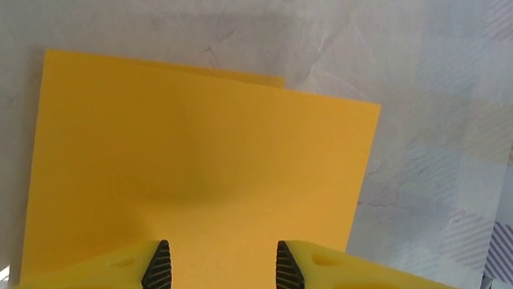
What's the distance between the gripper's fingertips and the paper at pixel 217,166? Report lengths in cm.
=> Distance is 2.3 centimeters.
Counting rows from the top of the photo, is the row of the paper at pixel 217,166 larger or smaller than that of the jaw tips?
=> The row number is smaller for the paper at pixel 217,166.
